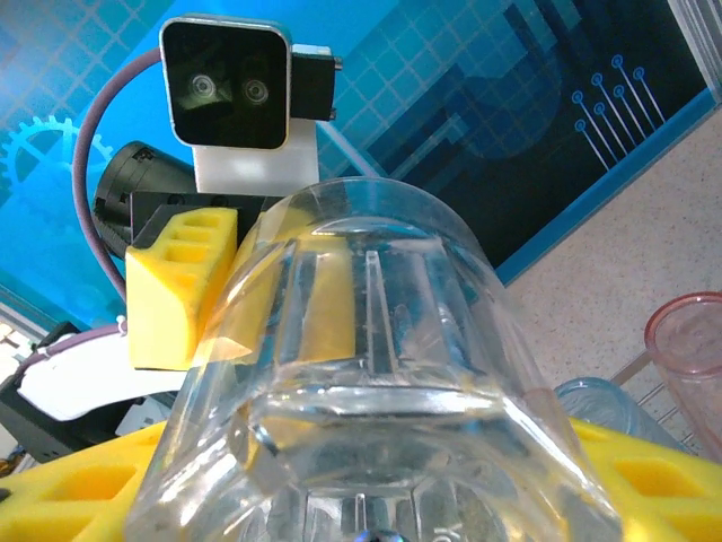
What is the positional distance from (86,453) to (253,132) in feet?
0.40

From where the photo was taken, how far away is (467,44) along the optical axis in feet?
2.02

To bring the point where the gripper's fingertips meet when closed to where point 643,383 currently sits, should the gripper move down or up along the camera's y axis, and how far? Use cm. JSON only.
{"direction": "down", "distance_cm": 7.4}

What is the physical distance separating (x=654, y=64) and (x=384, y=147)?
43.2cm

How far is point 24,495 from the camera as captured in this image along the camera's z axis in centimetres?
6.3

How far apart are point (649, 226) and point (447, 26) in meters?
0.38

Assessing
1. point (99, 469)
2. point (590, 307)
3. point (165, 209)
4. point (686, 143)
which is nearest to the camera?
point (99, 469)

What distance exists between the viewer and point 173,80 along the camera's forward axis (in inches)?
5.85

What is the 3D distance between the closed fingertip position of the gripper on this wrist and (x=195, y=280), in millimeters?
57

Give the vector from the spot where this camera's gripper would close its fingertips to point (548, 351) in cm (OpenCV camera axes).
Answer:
(23.1, 6.0, 45.7)

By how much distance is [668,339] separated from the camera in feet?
0.91

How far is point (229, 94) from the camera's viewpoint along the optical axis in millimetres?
156

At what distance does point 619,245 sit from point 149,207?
596mm

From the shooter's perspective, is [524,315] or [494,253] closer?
[524,315]

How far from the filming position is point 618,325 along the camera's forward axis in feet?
1.65

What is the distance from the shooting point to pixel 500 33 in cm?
61.4

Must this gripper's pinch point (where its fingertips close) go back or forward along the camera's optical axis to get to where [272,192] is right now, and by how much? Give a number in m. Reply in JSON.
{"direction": "forward", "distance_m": 0.091}

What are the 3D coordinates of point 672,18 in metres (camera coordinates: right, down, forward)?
(0.453, -0.375, 0.640)

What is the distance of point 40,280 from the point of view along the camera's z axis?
66.0cm

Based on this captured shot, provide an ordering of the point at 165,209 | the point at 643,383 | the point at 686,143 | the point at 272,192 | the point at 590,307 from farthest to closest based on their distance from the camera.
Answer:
the point at 686,143
the point at 590,307
the point at 643,383
the point at 272,192
the point at 165,209

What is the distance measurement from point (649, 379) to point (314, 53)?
0.45 meters

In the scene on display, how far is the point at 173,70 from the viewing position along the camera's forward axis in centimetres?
14.7

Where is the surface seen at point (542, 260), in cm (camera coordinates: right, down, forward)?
(27.4, -2.3, 67.4)

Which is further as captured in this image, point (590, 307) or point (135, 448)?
point (590, 307)

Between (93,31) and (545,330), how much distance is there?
0.69 meters

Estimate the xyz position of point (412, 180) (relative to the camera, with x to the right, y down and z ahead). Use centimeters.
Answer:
(7.6, -14.7, 67.9)

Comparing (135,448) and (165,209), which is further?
(165,209)
